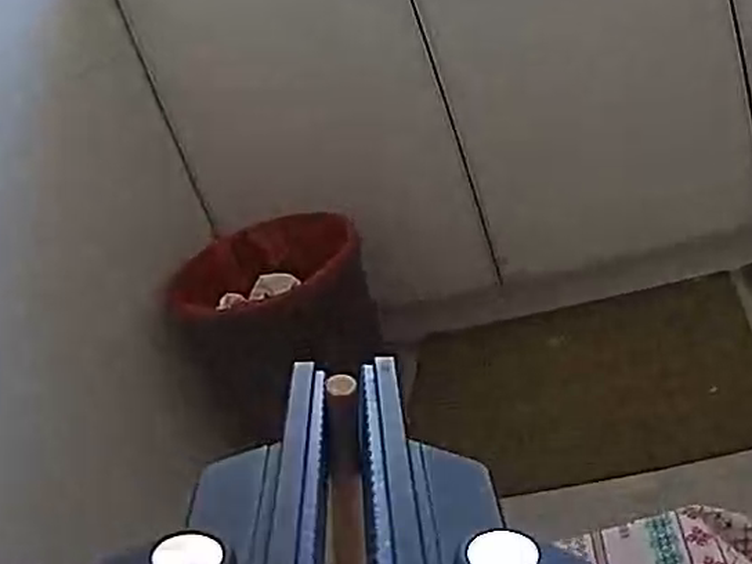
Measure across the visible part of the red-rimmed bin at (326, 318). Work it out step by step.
True span ≈ 23.7 cm
Edges: (199, 363), (365, 280)
Span in pixels = √((365 - 199)² + (363 - 280)²) = 186 px
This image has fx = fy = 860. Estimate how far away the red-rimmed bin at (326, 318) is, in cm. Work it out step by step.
Distance from the camera = focal length · true span / span in pixels = 860 · 23.7 / 186 = 109.6 cm
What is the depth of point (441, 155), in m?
1.17
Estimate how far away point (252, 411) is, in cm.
109.9
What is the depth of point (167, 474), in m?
1.03
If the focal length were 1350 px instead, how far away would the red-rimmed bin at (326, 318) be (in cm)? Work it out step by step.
Distance from the camera = focal length · true span / span in pixels = 1350 · 23.7 / 186 = 172.0 cm
